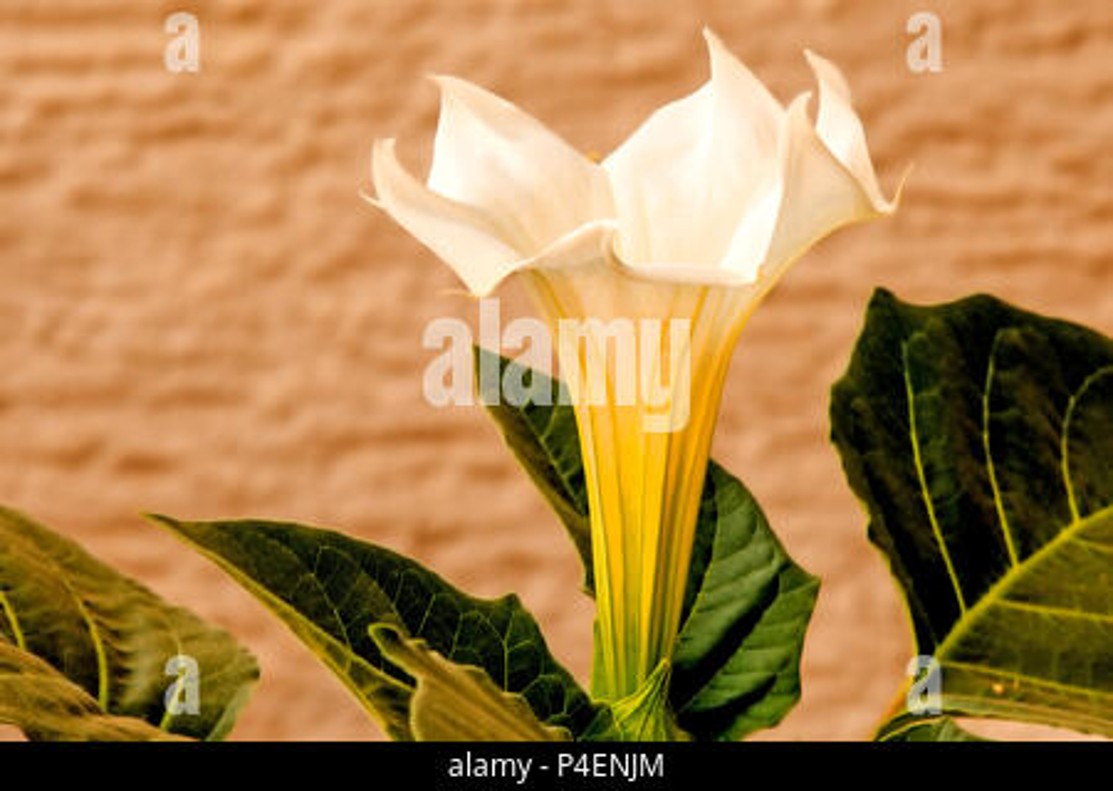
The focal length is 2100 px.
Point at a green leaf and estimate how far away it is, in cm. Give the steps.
Location: (387, 596)
Opposite edges: (154, 517), (589, 705)
Span in pixels = √((589 - 154)² + (705 - 517)²) = 474 px
Real span ≈ 11.1 cm
Depth = focal length · real span / span in pixels = 2100 · 11.1 / 474 = 49.2 cm
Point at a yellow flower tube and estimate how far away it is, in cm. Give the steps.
Location: (639, 290)
Opposite edges: (619, 695), (708, 33)
Span in pixels = √((708 - 619)² + (695 - 33)²) = 668 px
Real span ≈ 15.0 cm
Depth = focal length · real span / span in pixels = 2100 · 15.0 / 668 = 47.2 cm
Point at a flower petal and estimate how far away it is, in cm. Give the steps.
Location: (698, 169)
Opposite edges: (646, 263), (750, 72)
Span in pixels = √((750 - 646)² + (263 - 72)²) = 217 px
Real span ≈ 5.1 cm
Depth = focal length · real span / span in pixels = 2100 · 5.1 / 217 = 49.4 cm
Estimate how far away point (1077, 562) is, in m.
0.528
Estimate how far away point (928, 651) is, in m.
0.534
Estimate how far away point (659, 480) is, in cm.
47.1
